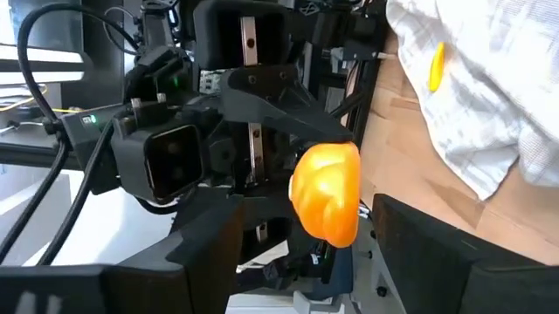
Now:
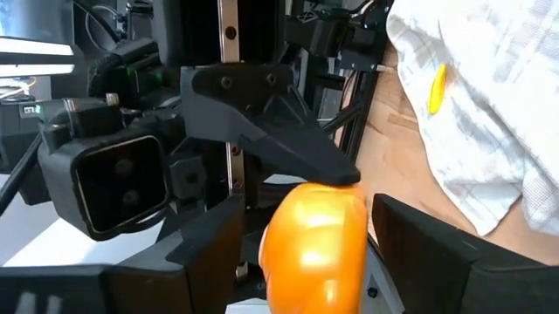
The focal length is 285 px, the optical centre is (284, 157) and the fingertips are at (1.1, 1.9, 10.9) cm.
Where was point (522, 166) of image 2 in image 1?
[518, 126]
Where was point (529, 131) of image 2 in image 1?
[522, 90]
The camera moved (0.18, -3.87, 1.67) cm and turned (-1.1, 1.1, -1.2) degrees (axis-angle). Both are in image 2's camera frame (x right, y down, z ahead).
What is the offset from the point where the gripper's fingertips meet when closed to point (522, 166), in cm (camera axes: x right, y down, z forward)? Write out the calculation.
In image 1: (518, 126)
Lens distortion: small
Without the rotation = (518, 126) rotated by (1.1, -1.1, 1.2) degrees = (510, 126)
Disparity in y = 126 - 166 = -40 px
Pixels from centre = 126 - 157 = -31 px
Depth = (focal length * move down - pixels from centre * move ahead) / disparity = (285 * (-3.87) - (-31) * 1.67) / (-40) = (-1102.95 - (-51.77)) / (-40) = -1051.18 / (-40) = 26.3 cm
Right of the camera: about 22.4 cm
Down from the camera: about 0.8 cm
Offset = (right, down, depth) - fingertips = (22.4, 0.8, 26.3) - (1.1, 1.9, 10.9) = (21.3, -1.1, 15.4) cm
Is that point where the fingertips would close? no
